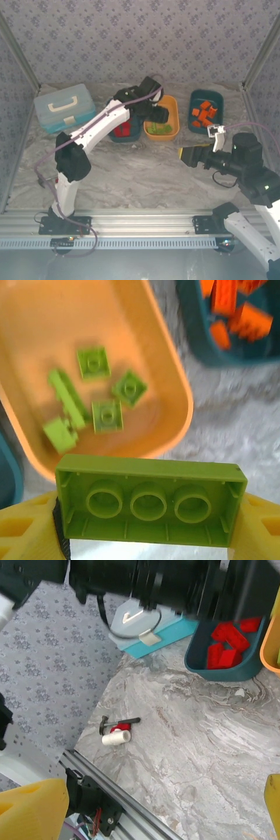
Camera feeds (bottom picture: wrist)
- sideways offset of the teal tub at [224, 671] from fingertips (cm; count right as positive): +11
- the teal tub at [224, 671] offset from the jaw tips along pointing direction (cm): 33
